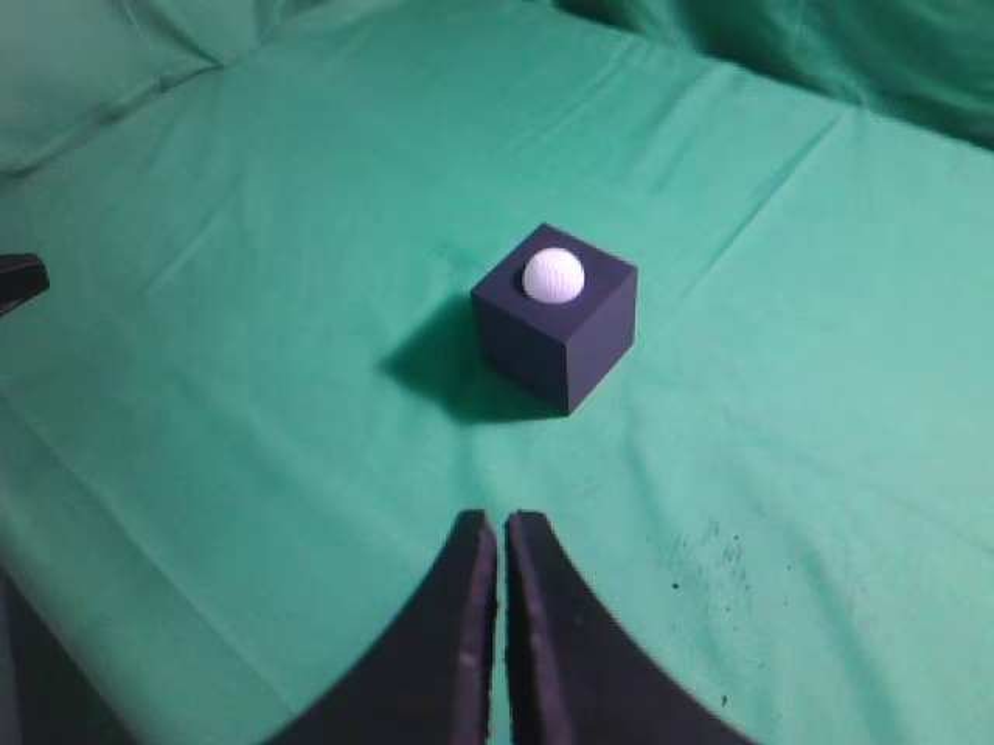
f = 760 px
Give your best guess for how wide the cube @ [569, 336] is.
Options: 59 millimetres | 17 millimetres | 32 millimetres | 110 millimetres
110 millimetres
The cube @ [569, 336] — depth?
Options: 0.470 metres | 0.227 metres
0.470 metres
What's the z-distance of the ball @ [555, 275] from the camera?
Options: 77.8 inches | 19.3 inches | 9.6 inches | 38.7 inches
19.3 inches
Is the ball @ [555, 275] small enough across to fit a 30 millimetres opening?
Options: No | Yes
No
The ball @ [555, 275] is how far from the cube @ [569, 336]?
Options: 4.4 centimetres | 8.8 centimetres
4.4 centimetres
